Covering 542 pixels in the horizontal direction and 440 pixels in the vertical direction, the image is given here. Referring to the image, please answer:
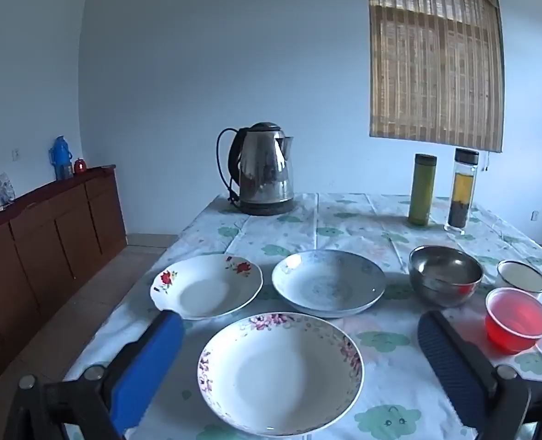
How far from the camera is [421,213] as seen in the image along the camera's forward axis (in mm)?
669

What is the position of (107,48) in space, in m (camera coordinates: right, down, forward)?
(-1.522, -1.552, 1.876)

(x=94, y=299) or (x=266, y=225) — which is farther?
(x=94, y=299)

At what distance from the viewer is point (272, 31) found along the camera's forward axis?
1.698 metres

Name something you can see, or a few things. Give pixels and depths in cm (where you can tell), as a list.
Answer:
- blue-patterned plate (329, 281): 45.0 cm
- clear bottle (463, 192)
- green flask (422, 188): 64.9 cm
- red-flowered plate (206, 285): 45.6 cm
- pink-flowered plate (280, 371): 28.4 cm
- steel kettle (264, 169): 76.0 cm

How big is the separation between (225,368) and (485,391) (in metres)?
0.286

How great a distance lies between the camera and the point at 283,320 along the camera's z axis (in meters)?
0.341

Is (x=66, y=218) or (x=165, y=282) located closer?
(x=165, y=282)

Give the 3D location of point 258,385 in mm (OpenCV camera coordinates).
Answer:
(-18, 178, 268)

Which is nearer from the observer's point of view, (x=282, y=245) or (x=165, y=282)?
(x=165, y=282)

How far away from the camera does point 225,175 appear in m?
2.139

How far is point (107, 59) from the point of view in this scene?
6.283ft

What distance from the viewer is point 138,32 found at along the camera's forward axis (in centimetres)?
180.3

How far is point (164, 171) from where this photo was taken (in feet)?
7.244

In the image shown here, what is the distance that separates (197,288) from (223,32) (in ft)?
6.557

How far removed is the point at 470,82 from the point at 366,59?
87.7 centimetres

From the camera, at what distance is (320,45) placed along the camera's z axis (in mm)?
1692

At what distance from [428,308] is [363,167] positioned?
1727 mm
